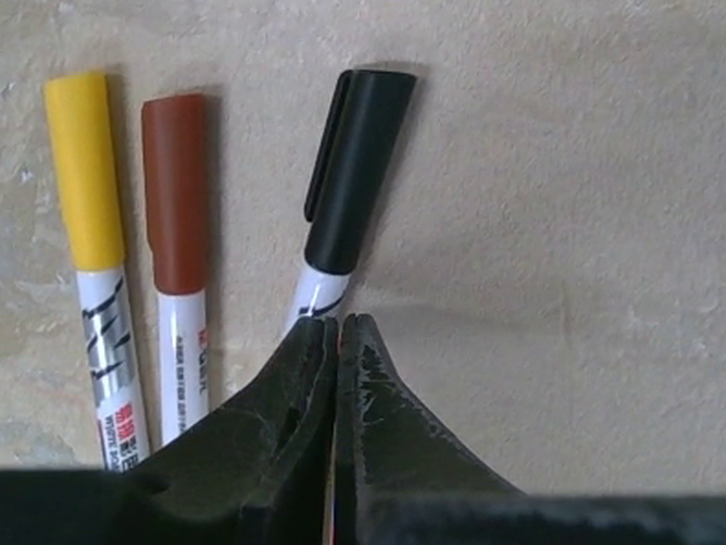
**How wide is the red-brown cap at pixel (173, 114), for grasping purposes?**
1.2 cm

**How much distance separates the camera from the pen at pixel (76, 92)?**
15.5 cm

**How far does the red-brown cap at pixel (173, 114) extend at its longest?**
4.1 cm

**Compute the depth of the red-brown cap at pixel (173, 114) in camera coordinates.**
15.2 cm

